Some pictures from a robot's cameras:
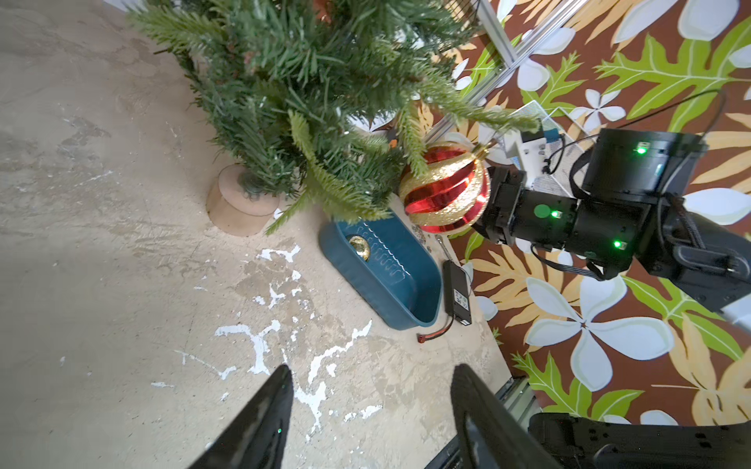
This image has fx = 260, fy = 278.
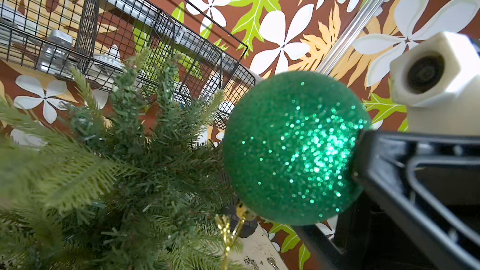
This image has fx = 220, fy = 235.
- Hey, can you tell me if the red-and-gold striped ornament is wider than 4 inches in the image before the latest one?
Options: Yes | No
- No
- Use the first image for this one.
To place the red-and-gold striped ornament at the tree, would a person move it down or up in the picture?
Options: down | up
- up
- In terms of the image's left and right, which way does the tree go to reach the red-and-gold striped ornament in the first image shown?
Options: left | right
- right
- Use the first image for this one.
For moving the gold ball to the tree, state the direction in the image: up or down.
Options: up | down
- up
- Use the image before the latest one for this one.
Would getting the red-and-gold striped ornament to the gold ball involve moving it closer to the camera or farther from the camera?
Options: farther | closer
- farther
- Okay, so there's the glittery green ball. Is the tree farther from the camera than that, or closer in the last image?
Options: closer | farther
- farther
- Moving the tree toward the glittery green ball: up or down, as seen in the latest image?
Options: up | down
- up
